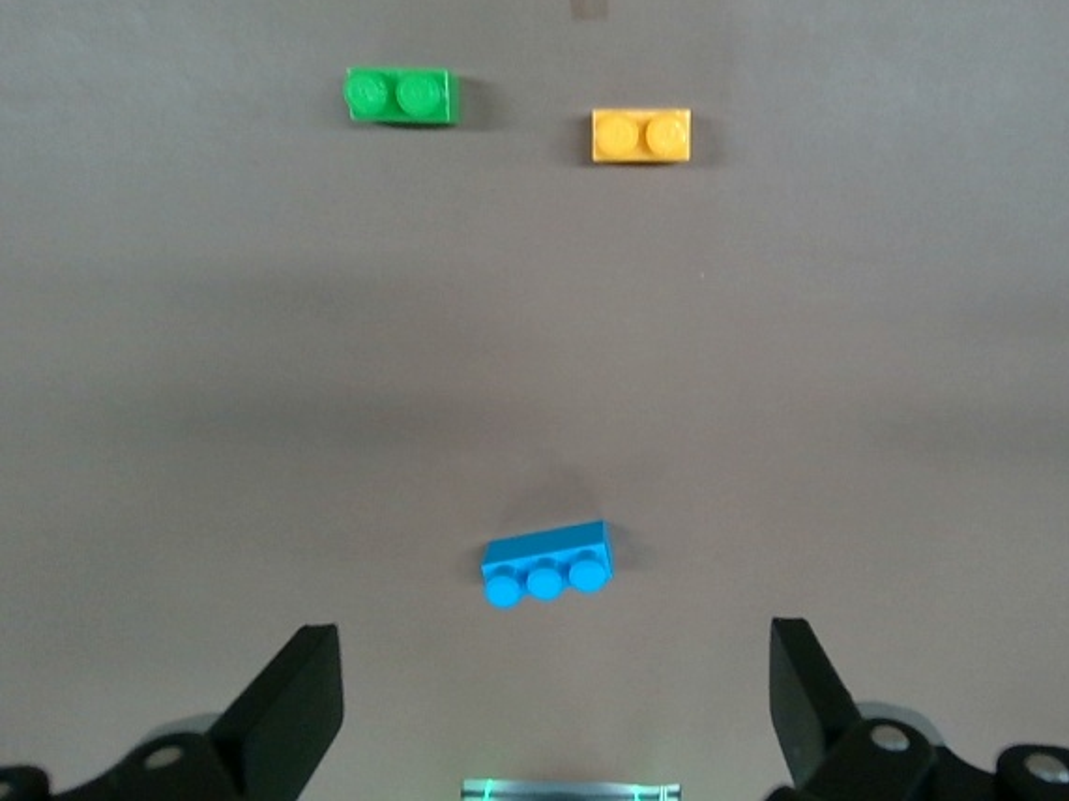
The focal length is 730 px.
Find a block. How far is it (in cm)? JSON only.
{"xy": [534, 566], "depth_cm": 54.1}
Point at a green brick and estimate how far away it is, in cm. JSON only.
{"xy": [380, 94], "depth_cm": 44.2}
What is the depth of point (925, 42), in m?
0.481
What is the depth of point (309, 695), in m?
0.135
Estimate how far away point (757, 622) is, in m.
0.600
